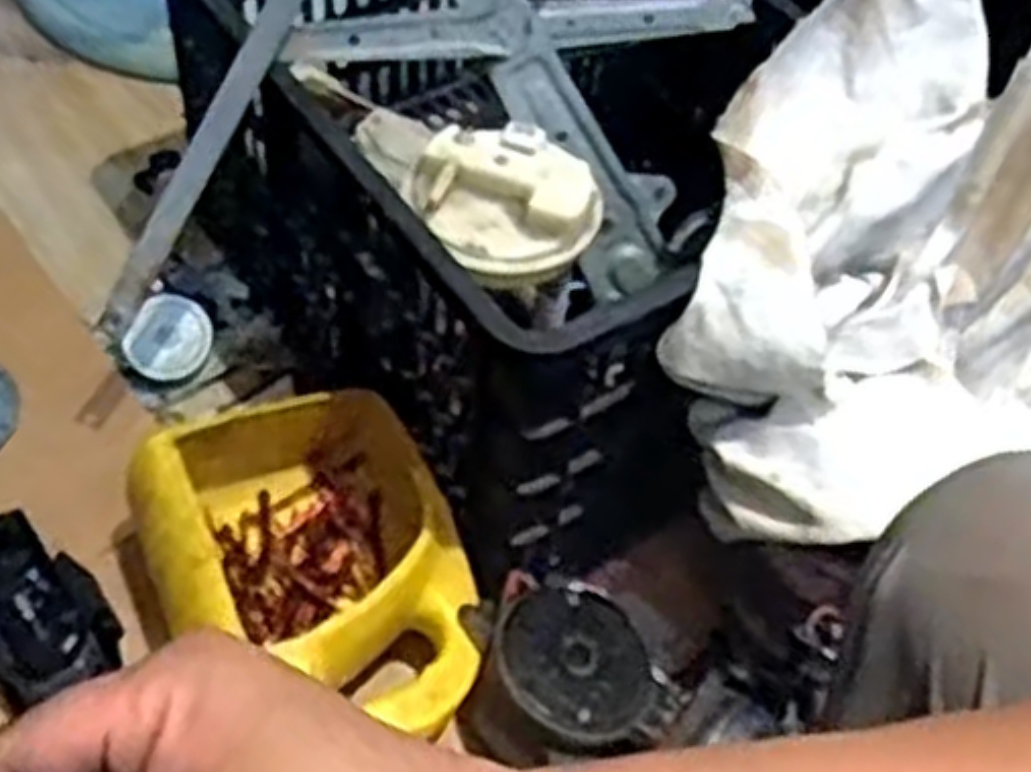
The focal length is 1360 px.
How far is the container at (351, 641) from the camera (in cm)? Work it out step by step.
Edges: (143, 563), (469, 563)
Actual size ≈ 20.1 cm
Size in the image = 469 - 143 = 326 px
Distance from the camera = focal length * actual size / size in the image = 1360 * 20.1 / 326 = 83.9 cm
